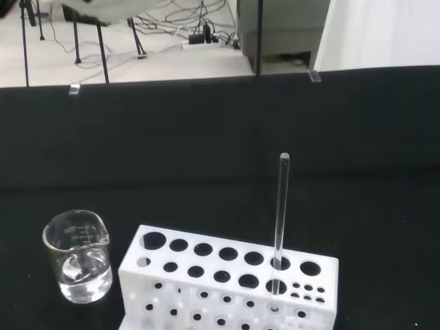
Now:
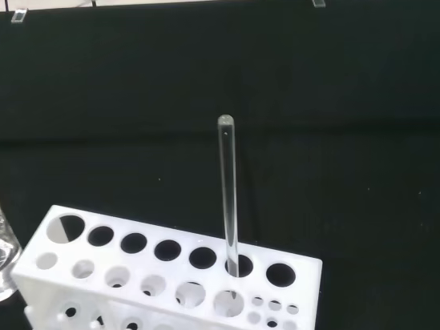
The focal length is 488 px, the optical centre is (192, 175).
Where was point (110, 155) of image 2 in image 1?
[163, 195]
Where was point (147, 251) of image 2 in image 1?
[214, 255]
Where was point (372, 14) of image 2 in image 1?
[358, 88]
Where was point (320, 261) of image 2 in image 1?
[337, 259]
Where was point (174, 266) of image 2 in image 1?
[234, 264]
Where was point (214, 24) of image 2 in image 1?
[233, 95]
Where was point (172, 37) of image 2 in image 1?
[201, 105]
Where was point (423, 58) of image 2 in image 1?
[400, 122]
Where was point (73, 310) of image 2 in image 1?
[150, 306]
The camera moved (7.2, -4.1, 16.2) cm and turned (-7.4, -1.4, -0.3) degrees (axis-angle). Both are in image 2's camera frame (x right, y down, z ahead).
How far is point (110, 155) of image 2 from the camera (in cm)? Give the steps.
Same point in image 1: (163, 195)
Lens distortion: small
Corrected for the turn = (163, 195) rotated by (7.4, 1.4, 0.3) degrees = (175, 132)
Parallax in x = 175 - 110 = 65 px
Pixels from centre = 175 - 192 = -17 px
Depth = (focal length * move right - pixels from centre * move ahead) / parallax = (488 * 7.2 - (-17) * 16.2) / 65 = (3513.6 - (-275.4)) / 65 = 3789 / 65 = 58.3 cm
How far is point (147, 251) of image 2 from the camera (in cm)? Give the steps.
Same point in image 1: (214, 255)
Lens distortion: small
Corrected for the turn = (214, 255) rotated by (7.4, 1.4, 0.3) degrees = (225, 191)
Parallax in x = 225 - 147 = 78 px
Pixels from centre = 225 - 192 = 33 px
Depth = (focal length * move right - pixels from centre * move ahead) / parallax = (488 * 7.2 - 33 * 16.2) / 78 = (3513.6 - 534.6) / 78 = 2979 / 78 = 38.2 cm
